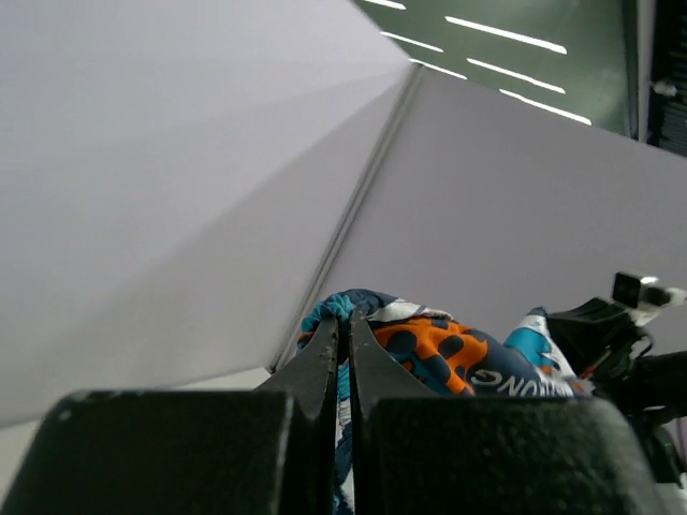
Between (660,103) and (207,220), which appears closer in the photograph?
(207,220)

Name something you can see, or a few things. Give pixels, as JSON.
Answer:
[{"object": "cloth", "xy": [451, 354]}]

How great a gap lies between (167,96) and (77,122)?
0.445 ft

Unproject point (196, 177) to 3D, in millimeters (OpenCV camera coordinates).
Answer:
(-274, -152, 763)

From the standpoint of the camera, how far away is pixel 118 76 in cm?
58.8

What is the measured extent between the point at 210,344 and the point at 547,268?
2.617 ft

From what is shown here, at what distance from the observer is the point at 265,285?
3.502 feet

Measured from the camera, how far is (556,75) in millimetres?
3071

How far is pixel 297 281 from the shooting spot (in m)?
1.163

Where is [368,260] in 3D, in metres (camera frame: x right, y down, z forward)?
(0.058, -0.002, 1.128)

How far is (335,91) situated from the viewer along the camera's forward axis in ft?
2.944

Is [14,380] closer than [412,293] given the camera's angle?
Yes

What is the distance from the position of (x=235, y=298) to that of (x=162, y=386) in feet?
0.871

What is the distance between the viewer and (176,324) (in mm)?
915

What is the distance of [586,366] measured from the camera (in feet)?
1.627

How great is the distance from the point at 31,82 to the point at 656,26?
301.8 centimetres

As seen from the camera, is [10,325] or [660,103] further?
[660,103]

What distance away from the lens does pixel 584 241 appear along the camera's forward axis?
2.767 ft
